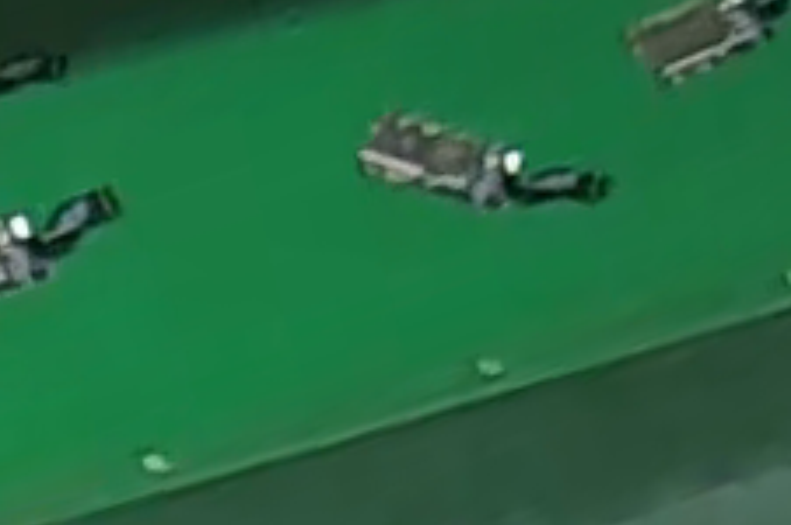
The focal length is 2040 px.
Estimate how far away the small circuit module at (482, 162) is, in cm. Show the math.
Endpoints: (362, 140), (596, 203)
Physical size ~ 6.0 cm
Size in the image = sqrt((596 - 362)**2 + (203 - 140)**2) = 242 px
Depth = focal length * physical size / size in the image = 2040 * 6.0 / 242 = 50.6 cm
